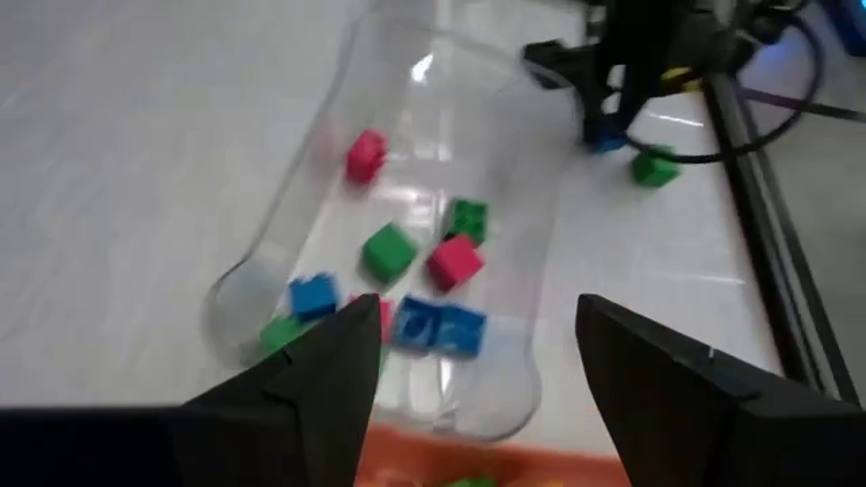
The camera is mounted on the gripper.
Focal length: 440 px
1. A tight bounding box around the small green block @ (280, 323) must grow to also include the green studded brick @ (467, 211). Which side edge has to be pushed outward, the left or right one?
right
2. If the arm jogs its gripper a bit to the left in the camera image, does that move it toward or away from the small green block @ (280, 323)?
toward
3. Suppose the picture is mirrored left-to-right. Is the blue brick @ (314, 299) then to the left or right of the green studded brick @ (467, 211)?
right
